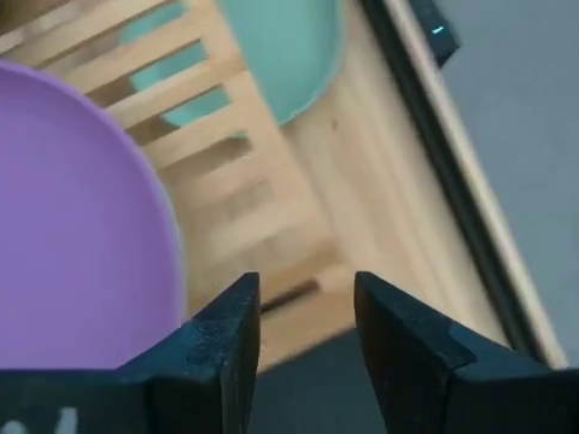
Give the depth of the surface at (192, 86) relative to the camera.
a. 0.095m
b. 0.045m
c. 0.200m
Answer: c.
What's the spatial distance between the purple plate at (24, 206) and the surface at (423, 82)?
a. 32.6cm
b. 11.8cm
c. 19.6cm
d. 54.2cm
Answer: a.
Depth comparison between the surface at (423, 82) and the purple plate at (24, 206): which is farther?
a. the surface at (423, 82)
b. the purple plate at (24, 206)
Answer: a.
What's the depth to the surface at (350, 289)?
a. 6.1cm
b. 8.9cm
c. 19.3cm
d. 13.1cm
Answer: c.
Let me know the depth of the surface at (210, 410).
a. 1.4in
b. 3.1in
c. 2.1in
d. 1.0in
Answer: c.
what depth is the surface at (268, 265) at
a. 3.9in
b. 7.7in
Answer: b.
